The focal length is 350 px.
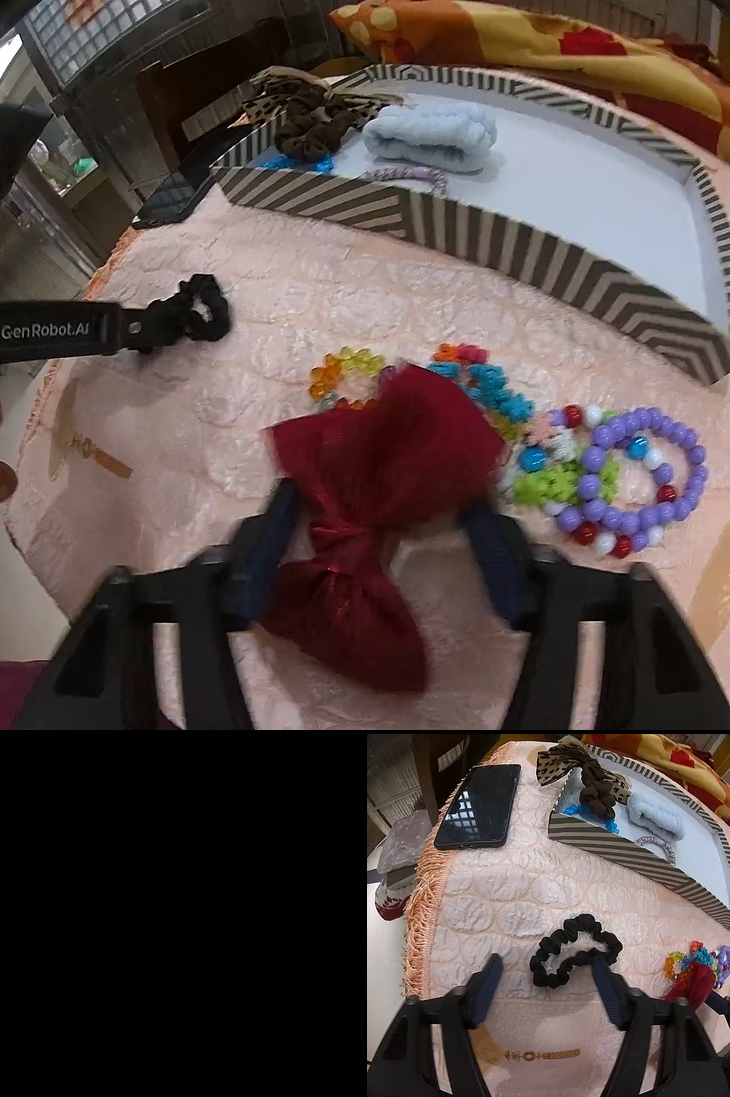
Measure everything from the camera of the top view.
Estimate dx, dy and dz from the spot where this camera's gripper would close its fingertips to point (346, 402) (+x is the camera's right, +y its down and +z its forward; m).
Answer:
(-0.011, -0.034, 0.009)

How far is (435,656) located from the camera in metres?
0.087

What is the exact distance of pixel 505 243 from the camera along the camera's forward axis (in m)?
0.134

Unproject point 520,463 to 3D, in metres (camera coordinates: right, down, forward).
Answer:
(0.056, 0.035, 0.112)

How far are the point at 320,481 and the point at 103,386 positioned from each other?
162mm

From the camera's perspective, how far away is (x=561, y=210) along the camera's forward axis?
0.169 meters

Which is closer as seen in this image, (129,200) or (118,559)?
(118,559)

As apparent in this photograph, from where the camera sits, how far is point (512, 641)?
85 mm

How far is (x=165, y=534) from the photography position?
0.122m

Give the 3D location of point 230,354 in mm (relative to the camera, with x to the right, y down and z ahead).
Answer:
(-66, -6, 160)

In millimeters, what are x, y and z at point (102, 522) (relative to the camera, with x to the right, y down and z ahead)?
(-139, 78, 129)

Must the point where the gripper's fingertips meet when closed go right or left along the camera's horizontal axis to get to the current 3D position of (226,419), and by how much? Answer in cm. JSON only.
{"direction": "left", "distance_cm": 6.5}

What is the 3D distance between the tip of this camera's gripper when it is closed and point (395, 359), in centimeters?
5.4

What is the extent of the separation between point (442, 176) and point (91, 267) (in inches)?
82.29

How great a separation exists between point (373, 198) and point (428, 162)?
0.076 meters

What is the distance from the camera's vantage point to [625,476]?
104 mm

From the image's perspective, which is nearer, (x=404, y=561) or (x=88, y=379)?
(x=404, y=561)

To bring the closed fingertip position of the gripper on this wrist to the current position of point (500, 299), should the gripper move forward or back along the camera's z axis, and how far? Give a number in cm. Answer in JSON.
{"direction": "forward", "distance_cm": 2.2}

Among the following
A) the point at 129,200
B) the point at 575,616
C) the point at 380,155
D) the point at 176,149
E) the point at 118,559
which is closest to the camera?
the point at 575,616

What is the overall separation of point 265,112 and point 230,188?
0.321 ft

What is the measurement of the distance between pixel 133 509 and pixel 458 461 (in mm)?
152

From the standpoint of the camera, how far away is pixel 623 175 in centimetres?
18.2

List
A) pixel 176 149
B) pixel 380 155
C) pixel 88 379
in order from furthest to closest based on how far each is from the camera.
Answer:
pixel 176 149, pixel 380 155, pixel 88 379

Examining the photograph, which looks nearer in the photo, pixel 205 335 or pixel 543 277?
pixel 543 277

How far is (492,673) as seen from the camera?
0.080 meters

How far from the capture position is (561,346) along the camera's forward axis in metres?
0.132

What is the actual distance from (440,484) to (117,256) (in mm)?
302
